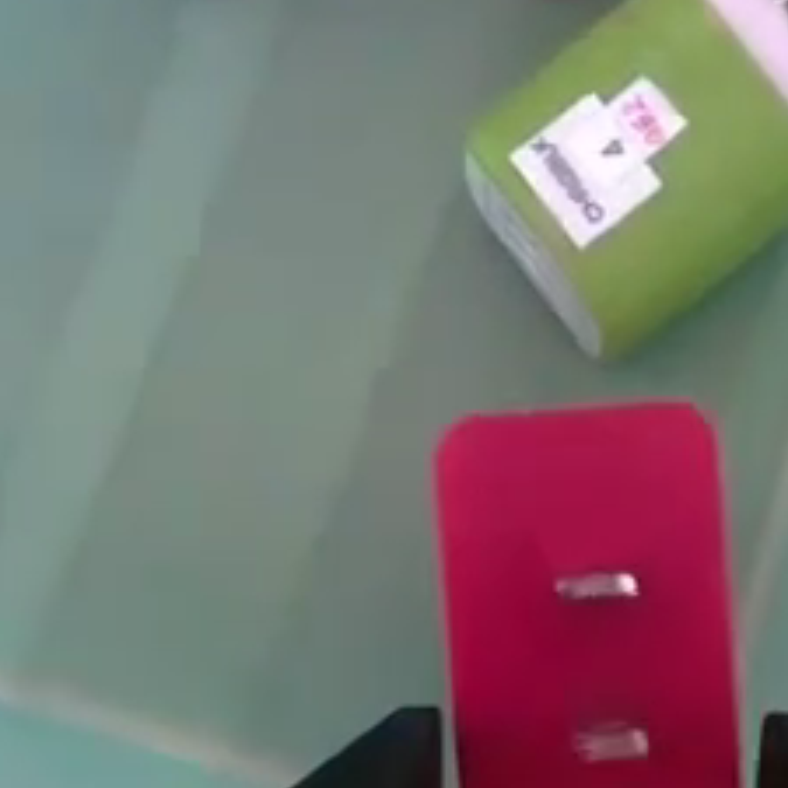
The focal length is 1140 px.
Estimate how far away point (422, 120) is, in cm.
16.1
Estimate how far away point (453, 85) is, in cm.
16.1
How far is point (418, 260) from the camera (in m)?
0.162
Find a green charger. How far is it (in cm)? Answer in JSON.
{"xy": [677, 134], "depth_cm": 12.6}
